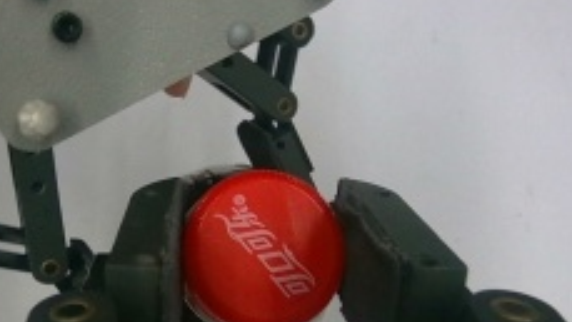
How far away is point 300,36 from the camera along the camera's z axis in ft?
0.527

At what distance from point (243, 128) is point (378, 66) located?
0.176m

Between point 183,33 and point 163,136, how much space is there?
0.735 feet

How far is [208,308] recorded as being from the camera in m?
0.110

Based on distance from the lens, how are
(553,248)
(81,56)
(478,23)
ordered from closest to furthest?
1. (81,56)
2. (553,248)
3. (478,23)

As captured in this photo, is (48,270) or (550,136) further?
(550,136)

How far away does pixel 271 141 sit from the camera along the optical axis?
0.165m

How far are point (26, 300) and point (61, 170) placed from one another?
73mm

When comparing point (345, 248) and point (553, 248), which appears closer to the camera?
point (345, 248)

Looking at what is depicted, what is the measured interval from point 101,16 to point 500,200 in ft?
0.957

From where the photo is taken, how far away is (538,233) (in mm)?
325

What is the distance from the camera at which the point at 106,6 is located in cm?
7.9

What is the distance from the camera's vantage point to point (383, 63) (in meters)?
0.335

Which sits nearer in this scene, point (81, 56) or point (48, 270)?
point (81, 56)

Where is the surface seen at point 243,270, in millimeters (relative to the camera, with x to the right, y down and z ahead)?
(-8, 21, 102)

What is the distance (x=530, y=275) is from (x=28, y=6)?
31.0cm

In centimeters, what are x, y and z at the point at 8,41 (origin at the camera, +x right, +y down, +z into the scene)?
(-4.0, -1.7, 7.4)

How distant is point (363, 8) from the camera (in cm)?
34.1

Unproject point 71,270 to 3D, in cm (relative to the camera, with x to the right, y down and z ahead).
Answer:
(-6.0, 3.1, 14.4)

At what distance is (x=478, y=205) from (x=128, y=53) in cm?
27.8

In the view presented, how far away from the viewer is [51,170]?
132mm

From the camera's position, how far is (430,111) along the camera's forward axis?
1.091 ft

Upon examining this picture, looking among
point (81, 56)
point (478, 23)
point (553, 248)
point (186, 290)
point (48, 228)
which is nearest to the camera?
point (81, 56)
